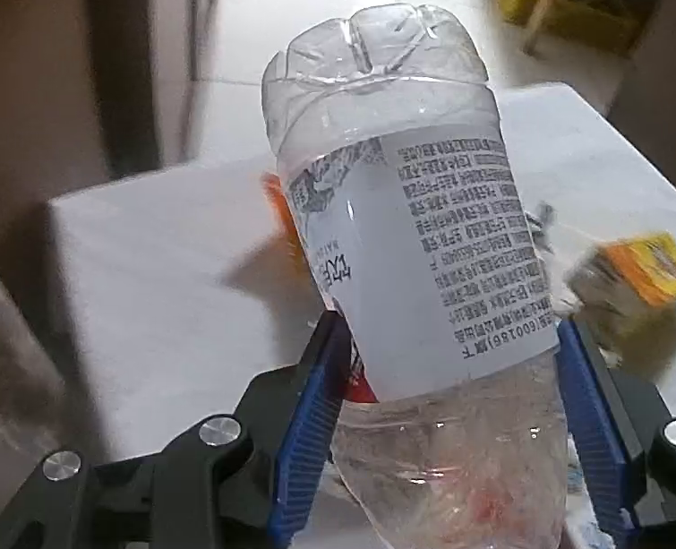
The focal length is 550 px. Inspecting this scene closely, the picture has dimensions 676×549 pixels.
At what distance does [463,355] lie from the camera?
0.106 m

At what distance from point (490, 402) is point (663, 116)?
109.1cm

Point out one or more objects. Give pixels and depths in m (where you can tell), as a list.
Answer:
- white tabletop [158,289]: 0.349 m
- clear plastic bottle [418,253]

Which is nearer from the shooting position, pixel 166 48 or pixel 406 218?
pixel 406 218

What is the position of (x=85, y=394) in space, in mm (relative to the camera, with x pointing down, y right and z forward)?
(78, -161, 316)

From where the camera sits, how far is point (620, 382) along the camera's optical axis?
8.6cm

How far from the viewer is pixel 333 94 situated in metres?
0.113

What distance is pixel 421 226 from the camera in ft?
0.342

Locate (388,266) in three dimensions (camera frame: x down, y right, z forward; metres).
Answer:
(-0.002, 0.010, 0.105)

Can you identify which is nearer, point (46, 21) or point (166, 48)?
point (46, 21)

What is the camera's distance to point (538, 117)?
1.694 feet

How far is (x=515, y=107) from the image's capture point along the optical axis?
20.55 inches

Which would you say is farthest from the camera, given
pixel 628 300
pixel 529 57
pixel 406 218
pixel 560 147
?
pixel 529 57

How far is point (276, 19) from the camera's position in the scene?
140.5cm

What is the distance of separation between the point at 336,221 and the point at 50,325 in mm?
359

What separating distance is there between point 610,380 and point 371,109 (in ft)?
0.231

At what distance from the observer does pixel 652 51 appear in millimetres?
976

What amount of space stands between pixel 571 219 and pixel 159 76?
423mm
